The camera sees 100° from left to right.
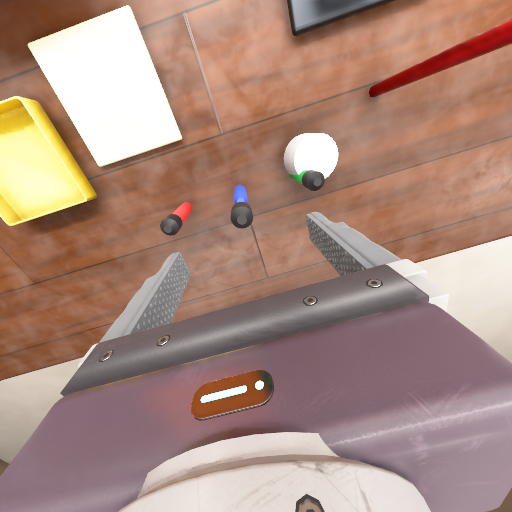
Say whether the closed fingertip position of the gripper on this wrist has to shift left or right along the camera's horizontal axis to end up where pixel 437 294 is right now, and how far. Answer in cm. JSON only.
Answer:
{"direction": "right", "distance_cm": 6.9}

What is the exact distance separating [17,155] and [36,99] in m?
0.088

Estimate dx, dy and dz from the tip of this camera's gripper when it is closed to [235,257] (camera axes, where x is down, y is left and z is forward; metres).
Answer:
(0.012, 0.033, 0.244)

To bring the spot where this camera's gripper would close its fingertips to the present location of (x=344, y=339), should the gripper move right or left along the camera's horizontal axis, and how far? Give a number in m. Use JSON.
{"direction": "right", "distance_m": 0.030}

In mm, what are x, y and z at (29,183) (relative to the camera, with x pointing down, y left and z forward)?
(-115, 360, 337)

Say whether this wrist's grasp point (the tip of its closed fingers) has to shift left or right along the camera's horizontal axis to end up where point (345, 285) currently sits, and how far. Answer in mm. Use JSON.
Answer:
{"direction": "right", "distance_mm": 38}

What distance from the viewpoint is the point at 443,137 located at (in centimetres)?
35.9

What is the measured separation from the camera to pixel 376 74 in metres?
0.314

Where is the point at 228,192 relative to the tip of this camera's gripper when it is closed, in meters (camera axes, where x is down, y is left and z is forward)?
(-0.102, 0.040, 0.186)

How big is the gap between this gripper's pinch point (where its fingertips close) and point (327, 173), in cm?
20.3

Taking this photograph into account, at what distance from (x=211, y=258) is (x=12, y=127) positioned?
0.344 m

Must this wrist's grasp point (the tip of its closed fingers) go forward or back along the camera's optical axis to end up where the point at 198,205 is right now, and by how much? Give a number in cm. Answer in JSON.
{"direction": "forward", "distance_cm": 19.2}

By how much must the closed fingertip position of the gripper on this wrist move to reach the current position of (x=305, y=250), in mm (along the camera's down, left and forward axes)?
(-2, -110, 249)

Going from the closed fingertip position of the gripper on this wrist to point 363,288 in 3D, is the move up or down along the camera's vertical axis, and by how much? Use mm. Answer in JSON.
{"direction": "down", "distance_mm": 19}

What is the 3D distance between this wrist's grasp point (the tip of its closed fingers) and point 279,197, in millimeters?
226

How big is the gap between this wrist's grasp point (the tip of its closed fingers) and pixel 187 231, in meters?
0.246

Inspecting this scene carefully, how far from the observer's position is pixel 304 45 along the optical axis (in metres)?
0.293

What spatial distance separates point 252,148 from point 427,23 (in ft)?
0.945

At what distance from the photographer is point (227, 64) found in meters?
0.295

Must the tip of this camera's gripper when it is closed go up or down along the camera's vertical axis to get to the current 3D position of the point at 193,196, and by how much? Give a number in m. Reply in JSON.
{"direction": "up", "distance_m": 0.095}
